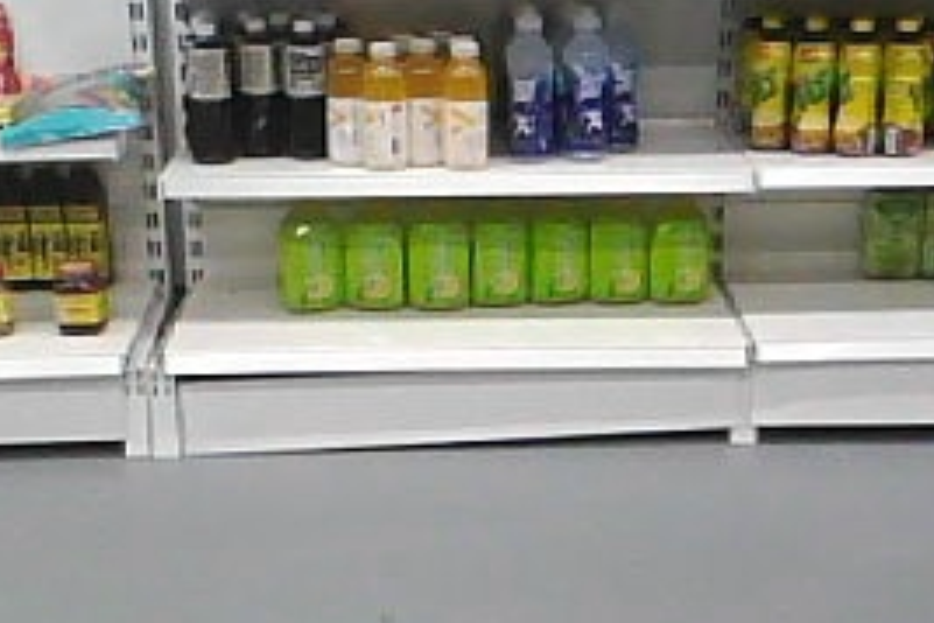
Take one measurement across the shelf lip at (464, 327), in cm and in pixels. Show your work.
True size ≈ 87.6 cm
Endpoints: (165, 333), (735, 322)
Size in pixels = √((735 − 165)² + (333 − 322)²) = 570 px
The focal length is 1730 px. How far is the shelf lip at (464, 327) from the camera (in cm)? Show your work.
Depth = focal length × true size / size in pixels = 1730 × 87.6 / 570 = 265.9 cm
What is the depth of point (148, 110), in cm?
265.7
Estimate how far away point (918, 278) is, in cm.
283.9
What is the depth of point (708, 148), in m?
2.686
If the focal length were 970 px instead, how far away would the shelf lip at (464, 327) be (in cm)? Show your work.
Depth = focal length × true size / size in pixels = 970 × 87.6 / 570 = 149.1 cm
